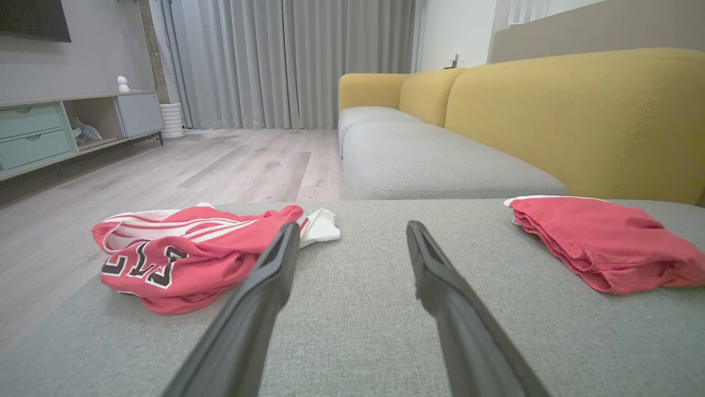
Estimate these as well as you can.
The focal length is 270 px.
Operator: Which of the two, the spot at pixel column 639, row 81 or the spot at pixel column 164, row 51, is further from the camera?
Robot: the spot at pixel column 164, row 51
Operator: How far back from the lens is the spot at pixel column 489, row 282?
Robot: approximately 0.27 m
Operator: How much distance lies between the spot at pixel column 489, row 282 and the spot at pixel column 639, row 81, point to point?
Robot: approximately 0.71 m
